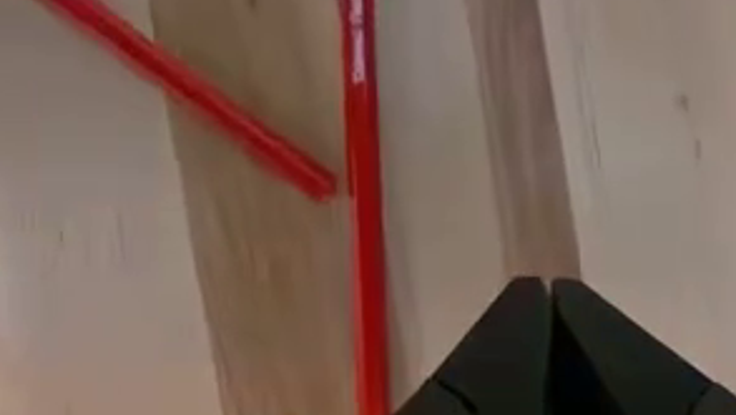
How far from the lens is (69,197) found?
197mm

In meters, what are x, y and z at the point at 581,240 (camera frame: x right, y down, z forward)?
(0.050, 0.008, 0.187)

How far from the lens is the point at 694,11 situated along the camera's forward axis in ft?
0.594

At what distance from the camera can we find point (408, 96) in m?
0.189

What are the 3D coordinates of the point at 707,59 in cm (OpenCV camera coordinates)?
(8.0, -3.5, 18.2)

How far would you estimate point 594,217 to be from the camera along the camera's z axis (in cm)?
18.7

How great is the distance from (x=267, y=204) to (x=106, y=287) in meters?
0.041

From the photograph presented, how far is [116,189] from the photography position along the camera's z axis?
196 millimetres

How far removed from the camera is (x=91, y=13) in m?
0.192

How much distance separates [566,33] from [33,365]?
145 mm

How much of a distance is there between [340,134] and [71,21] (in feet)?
0.217

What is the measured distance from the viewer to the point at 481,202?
189 millimetres

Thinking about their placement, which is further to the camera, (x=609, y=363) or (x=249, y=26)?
(x=249, y=26)

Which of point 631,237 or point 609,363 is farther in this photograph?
point 631,237

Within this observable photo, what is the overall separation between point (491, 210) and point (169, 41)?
8.3 centimetres

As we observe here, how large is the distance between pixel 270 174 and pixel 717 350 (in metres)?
0.113

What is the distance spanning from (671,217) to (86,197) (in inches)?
5.35

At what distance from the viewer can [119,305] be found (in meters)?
0.198

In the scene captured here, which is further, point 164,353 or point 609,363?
point 164,353

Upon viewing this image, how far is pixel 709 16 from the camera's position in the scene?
18.1 cm

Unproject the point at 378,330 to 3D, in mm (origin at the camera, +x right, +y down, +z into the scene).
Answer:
(3, 28, 192)
